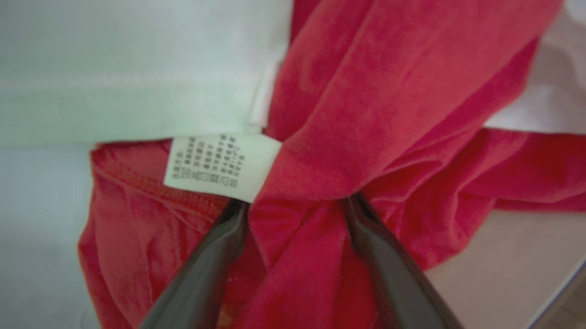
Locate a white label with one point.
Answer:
(219, 165)

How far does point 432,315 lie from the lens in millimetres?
53

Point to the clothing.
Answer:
(366, 114)
